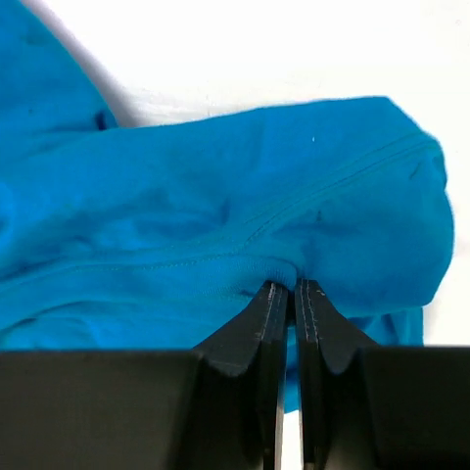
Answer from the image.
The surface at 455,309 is 0 inches above the table.
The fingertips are 4 inches off the table.
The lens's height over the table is 9 inches.
